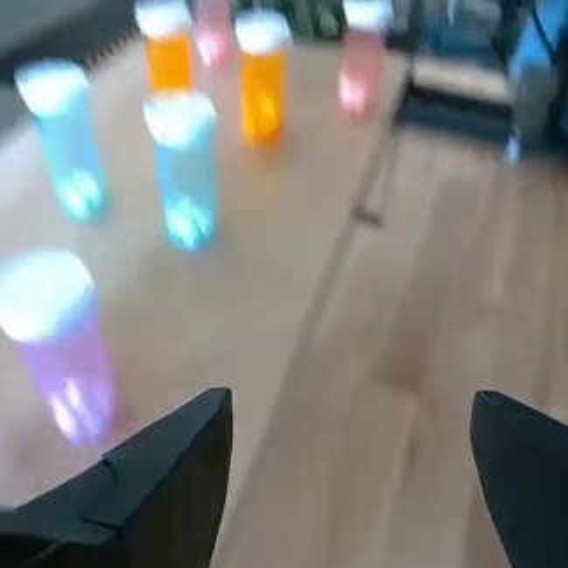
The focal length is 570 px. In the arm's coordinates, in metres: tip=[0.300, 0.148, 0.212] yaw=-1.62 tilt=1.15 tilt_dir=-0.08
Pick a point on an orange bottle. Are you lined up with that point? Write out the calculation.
Orange bottle: pixel (263, 32)
Spot straight below the gripper: below the picture
Gap right in the picture ≈ -0.034 m
Gap up in the picture ≈ 0.250 m
Picture right, in the arm's axes = (cos(yaw), sin(yaw)) = (cos(-1.62), sin(-1.62)) = (-0.049, -0.999)
Picture up, in the arm's axes = (-sin(yaw), cos(yaw)) = (0.999, -0.049)
Move = gap right × picture right + gap up × picture up = -0.034 × (-0.049, -0.999) + 0.250 × (0.999, -0.049) = (0.251, 0.022) m
Target = tip + move = (0.300, 0.148) + (0.251, 0.022) = (0.551, 0.170) m
Length of the move = √(0.251² + 0.022²) = 0.252 m
Lined up (within 0.02 m)? 0.252 ≥ 0.02, so no
